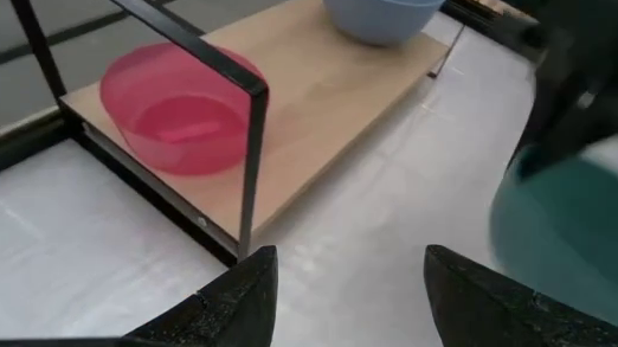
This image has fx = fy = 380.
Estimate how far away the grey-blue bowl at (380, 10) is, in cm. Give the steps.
Actual span ≈ 11.4 cm
Edges: (329, 13), (433, 13)
Span in pixels = 433 − 329 = 104 px
Depth = focal length × actual span / span in pixels = 380 × 11.4 / 104 = 41.7 cm
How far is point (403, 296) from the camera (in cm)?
32.1
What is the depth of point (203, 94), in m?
0.339
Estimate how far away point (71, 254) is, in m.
0.281
